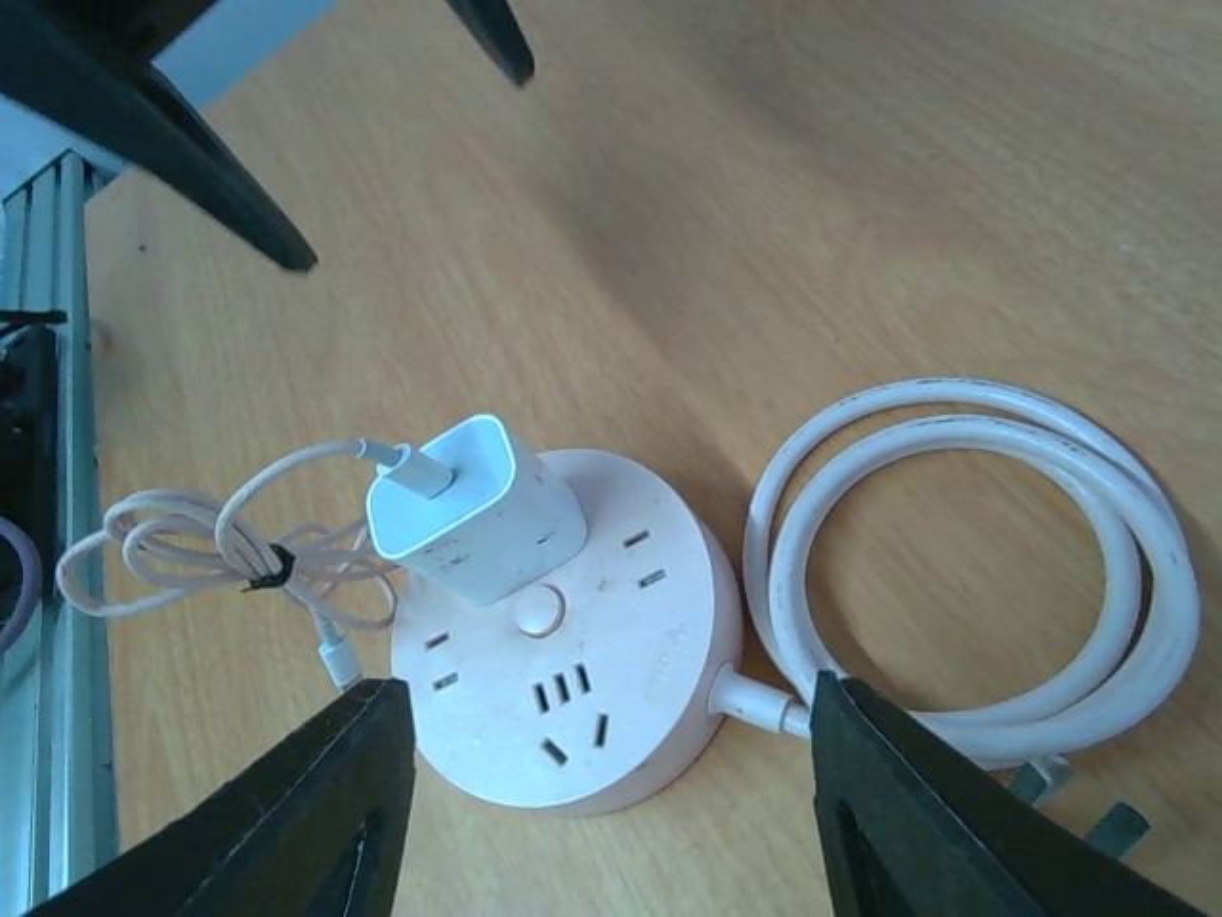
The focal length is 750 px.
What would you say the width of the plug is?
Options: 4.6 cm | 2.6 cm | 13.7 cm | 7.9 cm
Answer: 4.6 cm
